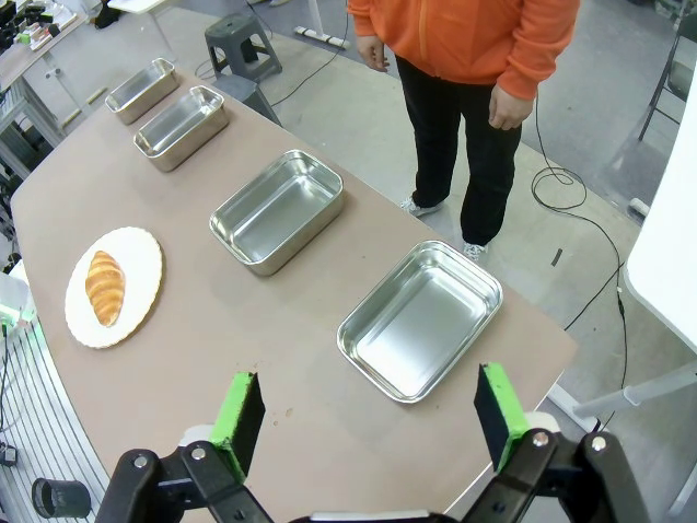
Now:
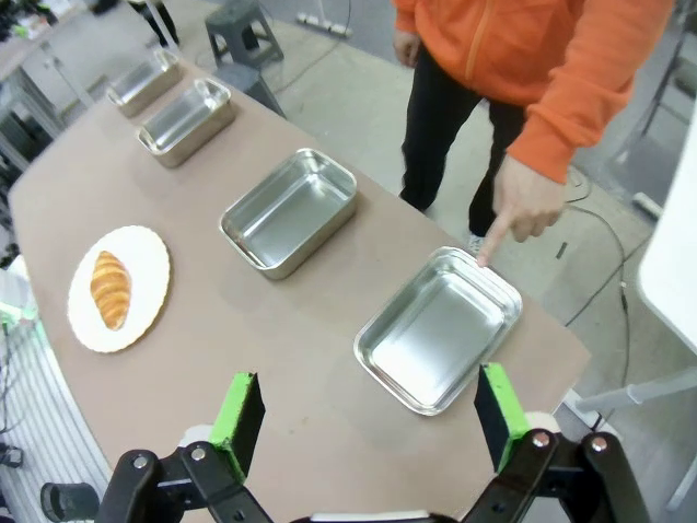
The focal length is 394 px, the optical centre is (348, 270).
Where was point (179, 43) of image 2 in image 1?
[179, 55]
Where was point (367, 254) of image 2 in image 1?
[352, 250]
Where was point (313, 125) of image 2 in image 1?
[310, 136]
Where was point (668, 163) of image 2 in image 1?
[663, 168]
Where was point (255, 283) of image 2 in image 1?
[244, 280]
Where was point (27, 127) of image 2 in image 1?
[30, 138]
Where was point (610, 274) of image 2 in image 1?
[606, 279]
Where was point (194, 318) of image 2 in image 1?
[184, 314]
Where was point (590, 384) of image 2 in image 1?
[587, 389]
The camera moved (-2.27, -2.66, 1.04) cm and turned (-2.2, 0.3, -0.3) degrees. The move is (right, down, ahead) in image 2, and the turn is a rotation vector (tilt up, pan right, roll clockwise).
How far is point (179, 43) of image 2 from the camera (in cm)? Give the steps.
Same point in image 1: (179, 55)
Lens distortion: too large to triangulate
Depth ~ 254.9 cm
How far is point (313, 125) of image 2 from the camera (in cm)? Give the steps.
Same point in image 1: (310, 136)
Lens distortion: too large to triangulate
Depth ~ 192.7 cm
